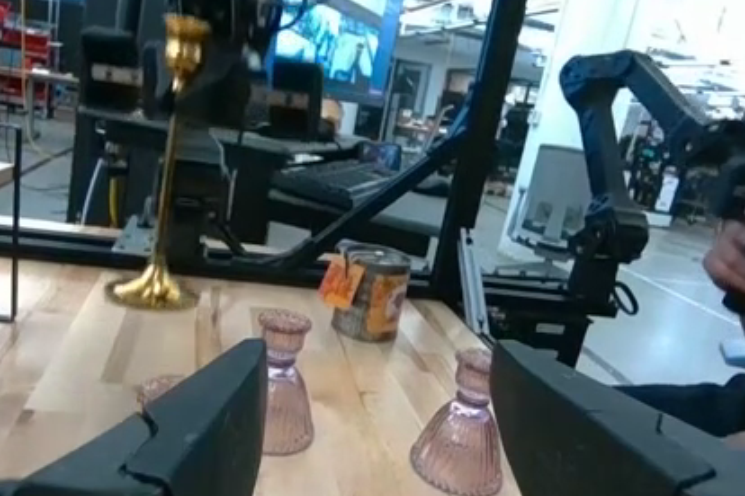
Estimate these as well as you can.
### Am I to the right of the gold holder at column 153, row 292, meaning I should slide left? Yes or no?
Yes

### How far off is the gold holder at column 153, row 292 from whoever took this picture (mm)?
516

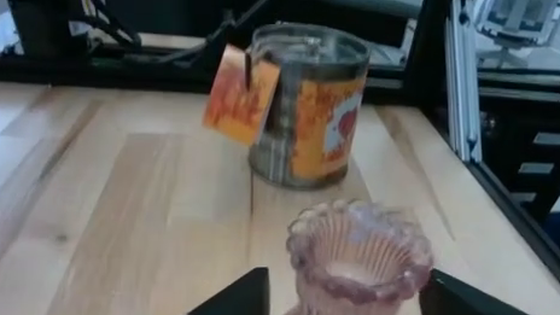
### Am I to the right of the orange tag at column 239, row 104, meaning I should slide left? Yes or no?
Yes

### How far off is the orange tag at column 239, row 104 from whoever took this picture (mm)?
235

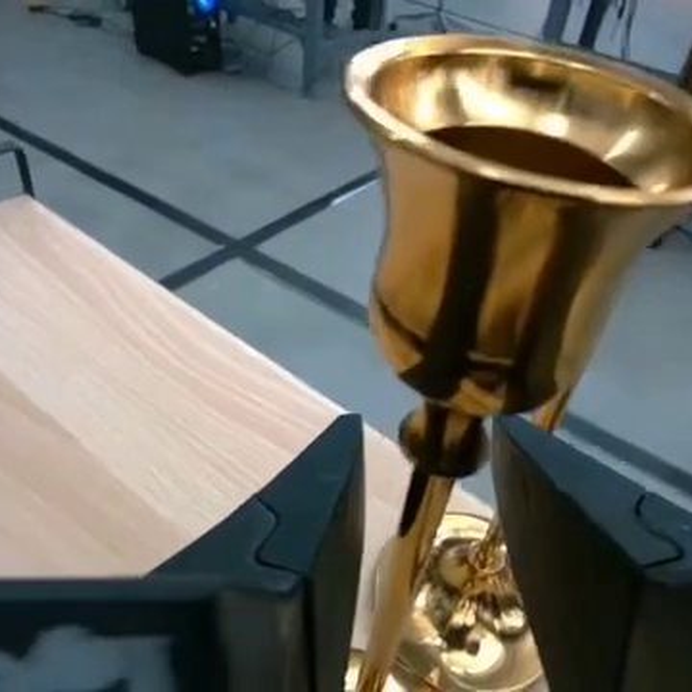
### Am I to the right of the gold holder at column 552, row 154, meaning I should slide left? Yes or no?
No

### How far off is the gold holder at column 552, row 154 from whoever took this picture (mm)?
85

